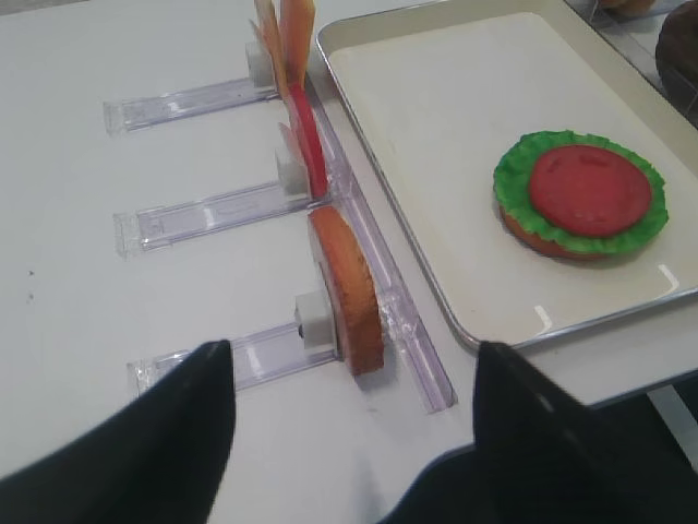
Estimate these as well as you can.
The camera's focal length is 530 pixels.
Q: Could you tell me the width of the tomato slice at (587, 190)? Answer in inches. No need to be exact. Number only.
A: 3
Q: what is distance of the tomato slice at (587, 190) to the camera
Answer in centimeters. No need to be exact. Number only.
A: 37
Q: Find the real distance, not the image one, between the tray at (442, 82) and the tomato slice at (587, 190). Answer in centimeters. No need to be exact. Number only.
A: 18
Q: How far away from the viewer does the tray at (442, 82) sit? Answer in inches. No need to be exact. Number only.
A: 19
